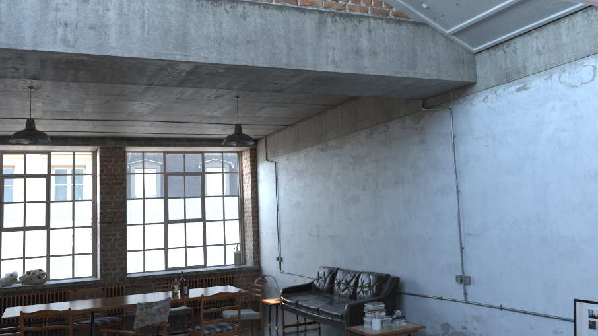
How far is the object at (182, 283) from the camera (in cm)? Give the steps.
Edges: (182, 271), (182, 297)
True span ~ 37.0 cm
Span in the image = 297 - 271 = 26 px
Focal length ~ 590 px
Distance = focal length * true span / span in the image = 590 * 37.0 / 26 = 839.6 cm
